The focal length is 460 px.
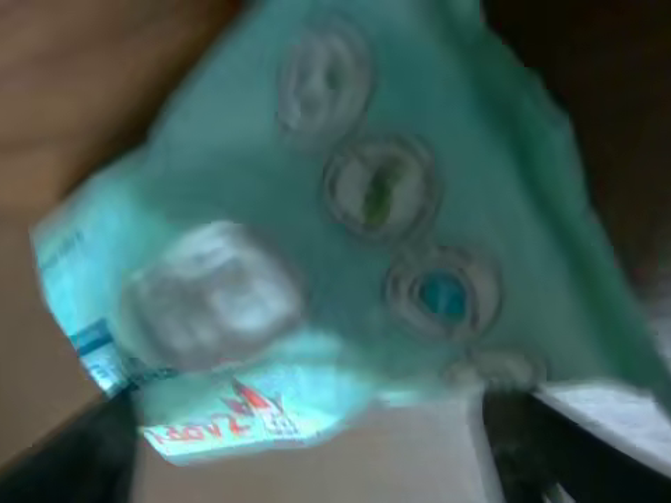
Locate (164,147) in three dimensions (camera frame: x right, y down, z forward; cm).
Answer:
(-3.2, -2.0, 8.2)

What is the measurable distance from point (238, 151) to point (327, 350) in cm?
3.8

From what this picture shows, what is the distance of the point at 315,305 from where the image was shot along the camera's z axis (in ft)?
0.258

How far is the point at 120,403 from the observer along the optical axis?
0.283 ft

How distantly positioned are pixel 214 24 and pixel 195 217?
3.7 centimetres

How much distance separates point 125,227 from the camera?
86 millimetres

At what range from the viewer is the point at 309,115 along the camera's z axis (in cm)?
7.1

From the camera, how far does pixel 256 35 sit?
2.87 inches

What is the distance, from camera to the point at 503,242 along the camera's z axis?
7.2 centimetres

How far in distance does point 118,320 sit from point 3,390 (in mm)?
172

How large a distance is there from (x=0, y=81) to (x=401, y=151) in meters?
0.107

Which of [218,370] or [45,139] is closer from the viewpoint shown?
[218,370]

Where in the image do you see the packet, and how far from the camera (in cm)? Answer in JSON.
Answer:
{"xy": [329, 238], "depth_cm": 7.6}

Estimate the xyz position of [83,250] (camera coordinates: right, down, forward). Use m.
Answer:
(-0.054, 0.000, 0.093)

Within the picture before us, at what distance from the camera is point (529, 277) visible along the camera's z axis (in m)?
0.073

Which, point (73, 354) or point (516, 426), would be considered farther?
point (73, 354)

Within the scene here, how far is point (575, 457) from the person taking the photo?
0.222 ft
